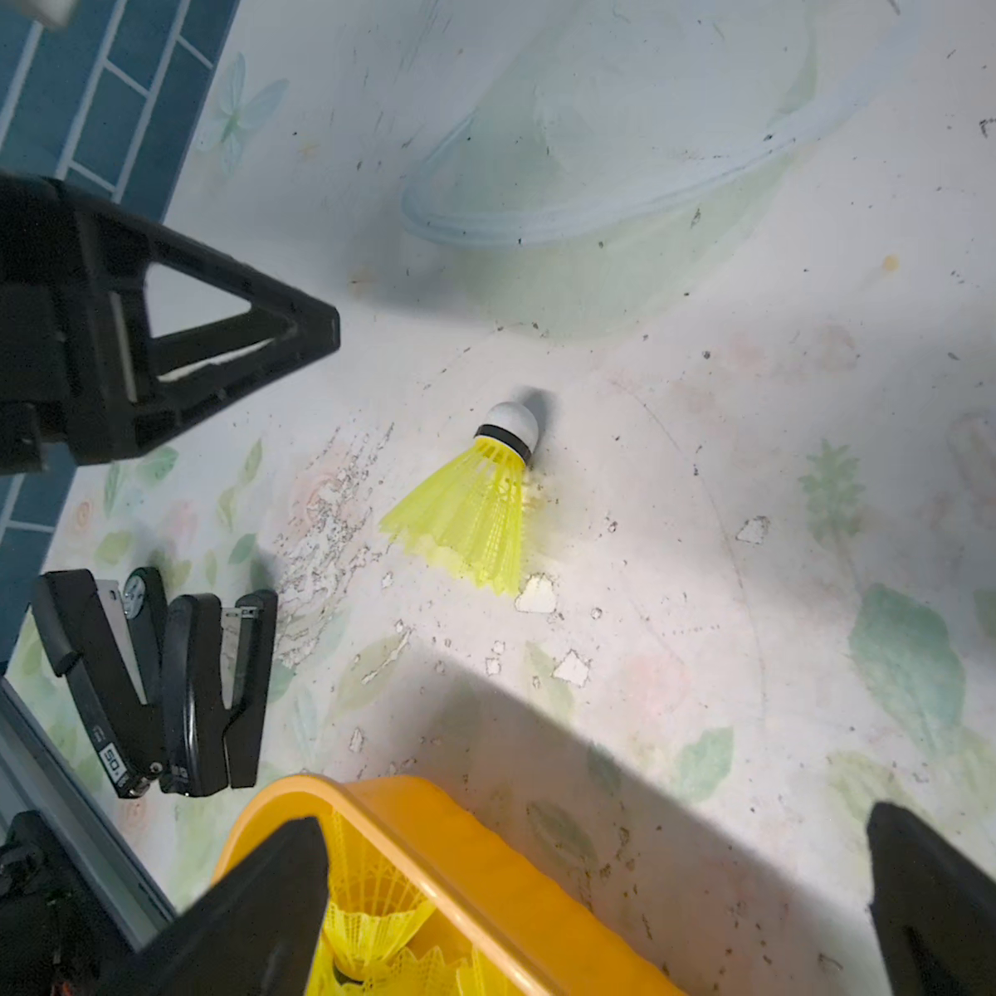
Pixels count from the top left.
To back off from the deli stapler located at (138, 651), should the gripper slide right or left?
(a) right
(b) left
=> (a) right
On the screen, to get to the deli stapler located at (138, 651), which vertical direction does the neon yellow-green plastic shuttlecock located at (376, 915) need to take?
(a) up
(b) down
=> (a) up
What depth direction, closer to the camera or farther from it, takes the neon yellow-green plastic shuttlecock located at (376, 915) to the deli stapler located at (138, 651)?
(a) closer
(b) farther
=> (b) farther
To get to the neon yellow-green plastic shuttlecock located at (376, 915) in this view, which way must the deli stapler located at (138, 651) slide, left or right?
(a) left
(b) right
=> (b) right
